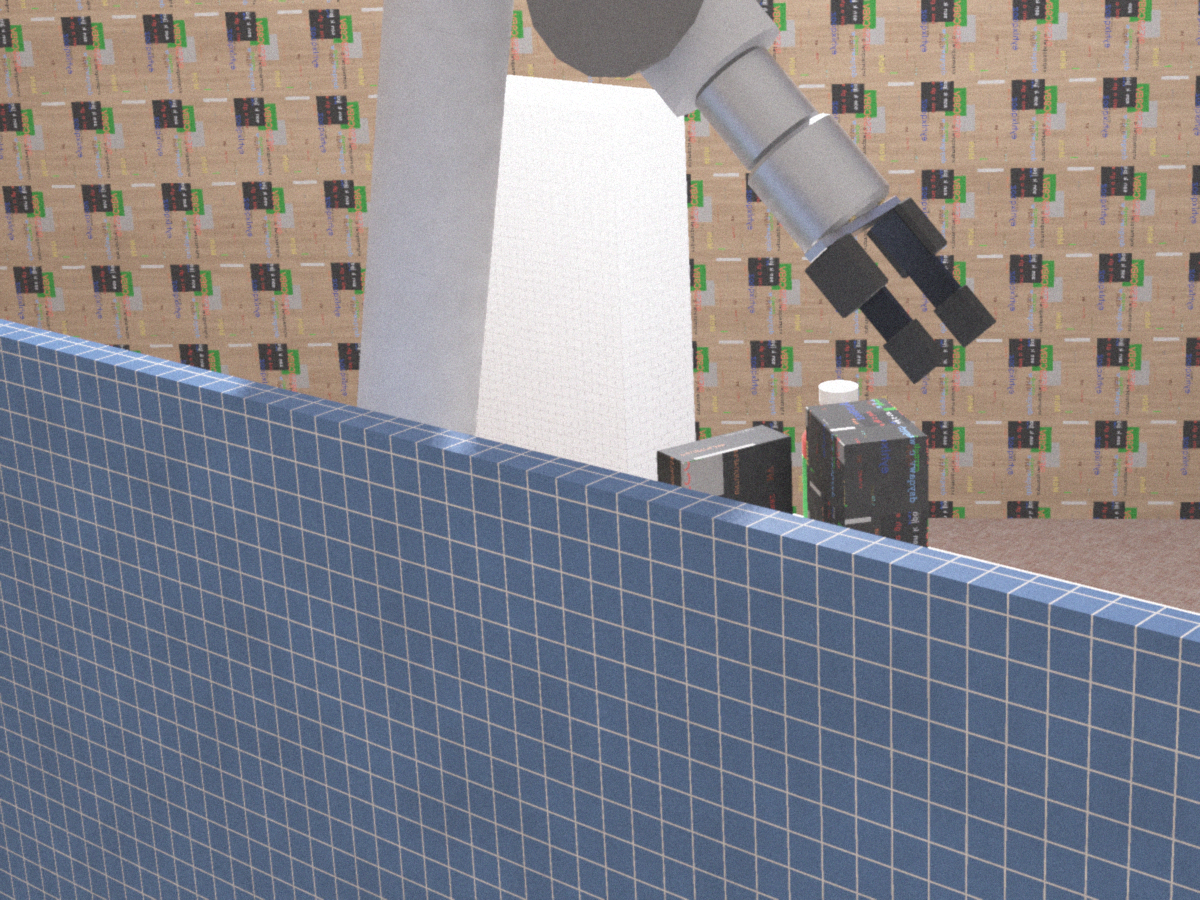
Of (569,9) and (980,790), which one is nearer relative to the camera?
(980,790)

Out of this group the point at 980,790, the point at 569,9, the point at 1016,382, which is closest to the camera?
the point at 980,790

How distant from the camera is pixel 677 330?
9.087ft

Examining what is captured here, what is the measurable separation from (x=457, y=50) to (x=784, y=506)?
0.454m

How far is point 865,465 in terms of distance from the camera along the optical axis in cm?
155.3

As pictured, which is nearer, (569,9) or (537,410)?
(569,9)

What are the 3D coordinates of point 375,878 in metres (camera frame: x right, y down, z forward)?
(-0.105, 0.200, 1.060)

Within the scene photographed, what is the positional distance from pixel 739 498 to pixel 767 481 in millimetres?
25

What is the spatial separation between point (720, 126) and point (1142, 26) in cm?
277.0

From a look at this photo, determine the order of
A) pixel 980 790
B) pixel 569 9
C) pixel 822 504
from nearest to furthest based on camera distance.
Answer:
pixel 980 790
pixel 569 9
pixel 822 504

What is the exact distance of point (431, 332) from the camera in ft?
4.422

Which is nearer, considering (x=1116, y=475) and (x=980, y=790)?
(x=980, y=790)

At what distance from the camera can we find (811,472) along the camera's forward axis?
5.365ft

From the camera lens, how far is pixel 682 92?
47.88 inches

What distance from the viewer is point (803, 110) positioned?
1.216 metres

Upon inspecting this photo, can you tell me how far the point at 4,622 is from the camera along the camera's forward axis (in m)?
1.228

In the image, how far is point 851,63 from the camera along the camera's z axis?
3.898 meters

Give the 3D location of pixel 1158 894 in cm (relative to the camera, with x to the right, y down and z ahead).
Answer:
(18.7, 14.9, 76.0)

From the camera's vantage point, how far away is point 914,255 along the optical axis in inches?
49.05

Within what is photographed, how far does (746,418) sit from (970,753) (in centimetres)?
333.9

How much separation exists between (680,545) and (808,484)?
2.589 ft

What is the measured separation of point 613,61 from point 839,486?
454mm

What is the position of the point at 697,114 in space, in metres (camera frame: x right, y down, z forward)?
(0.171, -0.587, 3.964)
